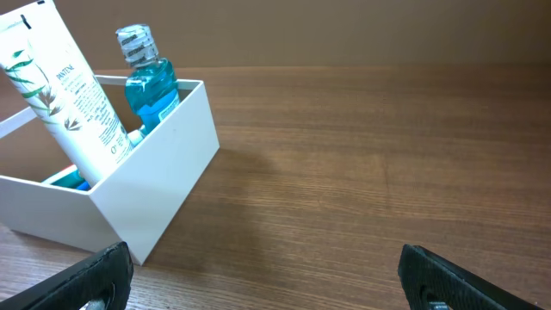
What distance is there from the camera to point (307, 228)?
285 millimetres

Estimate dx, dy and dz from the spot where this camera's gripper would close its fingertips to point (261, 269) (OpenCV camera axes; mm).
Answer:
(-10, 71, 160)

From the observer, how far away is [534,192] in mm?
297

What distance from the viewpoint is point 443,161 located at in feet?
1.13

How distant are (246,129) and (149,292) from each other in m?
0.25

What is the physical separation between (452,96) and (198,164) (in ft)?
1.37

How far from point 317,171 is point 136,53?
23.4 centimetres

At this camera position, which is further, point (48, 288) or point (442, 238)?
point (442, 238)

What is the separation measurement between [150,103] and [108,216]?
0.12 meters

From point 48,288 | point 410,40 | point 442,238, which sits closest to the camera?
point 48,288

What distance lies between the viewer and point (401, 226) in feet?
0.91

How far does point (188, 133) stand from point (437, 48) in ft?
1.66

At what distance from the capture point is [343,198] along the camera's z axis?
12.25 inches

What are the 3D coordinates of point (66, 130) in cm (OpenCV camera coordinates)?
(-14.7, -1.7, 19.7)

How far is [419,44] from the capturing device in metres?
0.54

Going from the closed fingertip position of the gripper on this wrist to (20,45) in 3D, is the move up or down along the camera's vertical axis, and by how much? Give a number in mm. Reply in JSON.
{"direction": "up", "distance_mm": 102}

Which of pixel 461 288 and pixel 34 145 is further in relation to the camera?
pixel 34 145

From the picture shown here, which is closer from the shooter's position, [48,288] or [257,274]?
[48,288]

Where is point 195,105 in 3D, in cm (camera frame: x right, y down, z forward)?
(-8.8, -5.5, 31.9)

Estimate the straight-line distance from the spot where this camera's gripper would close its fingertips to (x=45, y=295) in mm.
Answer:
60

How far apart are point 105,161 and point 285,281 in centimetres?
18.1

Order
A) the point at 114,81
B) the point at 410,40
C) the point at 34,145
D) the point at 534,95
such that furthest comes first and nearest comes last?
the point at 410,40, the point at 534,95, the point at 114,81, the point at 34,145

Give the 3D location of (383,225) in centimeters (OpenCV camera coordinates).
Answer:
(11.2, 7.2, 28.1)

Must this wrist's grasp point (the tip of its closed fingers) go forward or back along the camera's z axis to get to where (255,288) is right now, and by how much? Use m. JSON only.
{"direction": "forward", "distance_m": 0.148}

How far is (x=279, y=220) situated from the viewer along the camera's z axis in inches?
11.66

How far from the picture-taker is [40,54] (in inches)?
7.03

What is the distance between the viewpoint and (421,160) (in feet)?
1.14
